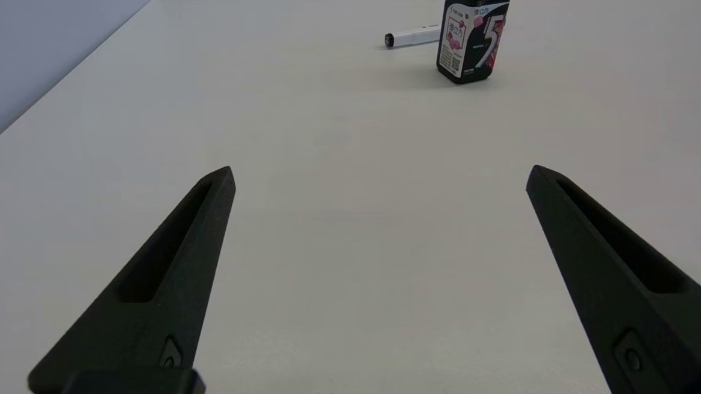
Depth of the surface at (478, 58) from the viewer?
13.6 in or so.
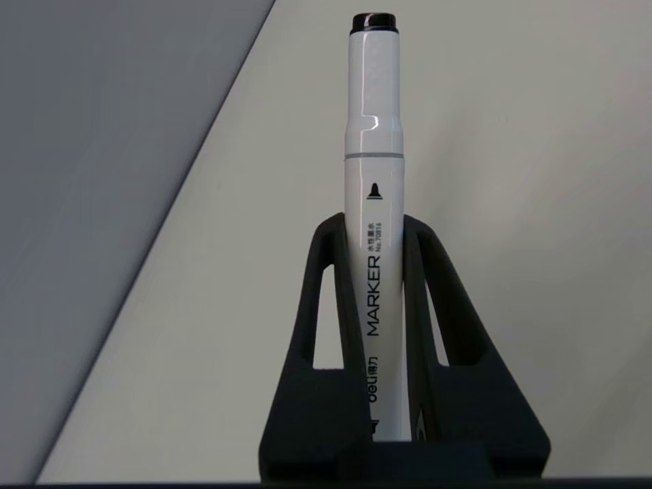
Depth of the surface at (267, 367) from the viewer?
9.5 in or so.
